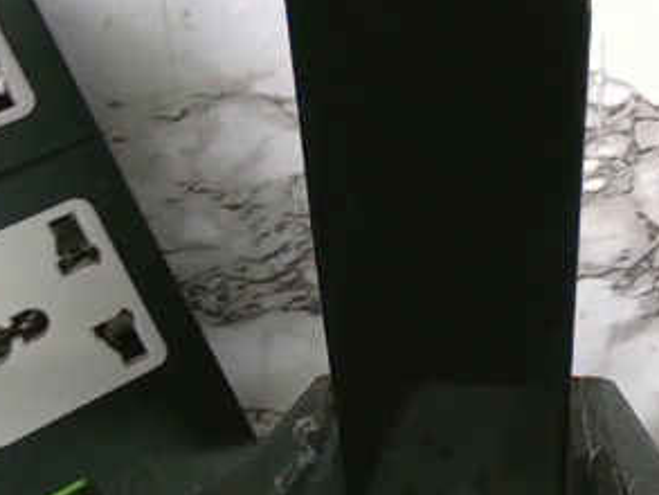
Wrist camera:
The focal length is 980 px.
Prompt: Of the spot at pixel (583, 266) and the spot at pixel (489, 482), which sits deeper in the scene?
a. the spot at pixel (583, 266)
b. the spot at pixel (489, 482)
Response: a.

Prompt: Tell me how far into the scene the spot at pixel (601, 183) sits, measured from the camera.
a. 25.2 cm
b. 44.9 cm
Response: a.

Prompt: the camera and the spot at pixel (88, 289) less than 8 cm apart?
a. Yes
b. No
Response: b.

